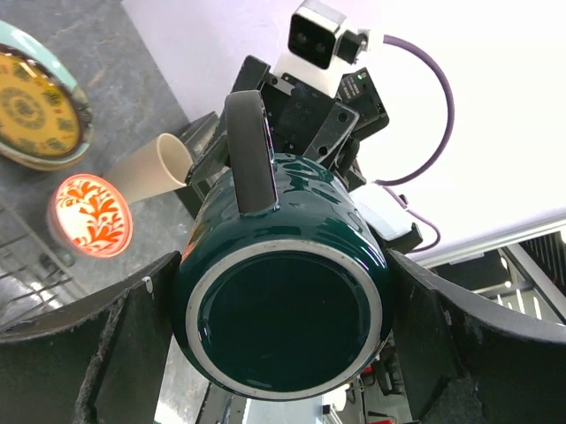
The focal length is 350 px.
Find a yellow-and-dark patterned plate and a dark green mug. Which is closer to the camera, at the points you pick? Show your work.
Yellow-and-dark patterned plate: at (46, 117), depth ≈ 46.5 cm
Dark green mug: at (281, 314), depth ≈ 11.6 cm
Comparison: 11.6 < 46.5
Answer: dark green mug
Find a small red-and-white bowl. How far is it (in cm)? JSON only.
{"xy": [89, 215], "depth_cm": 48.4}
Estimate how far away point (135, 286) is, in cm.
10.0
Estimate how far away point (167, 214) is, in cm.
68.5
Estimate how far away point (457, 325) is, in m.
0.081
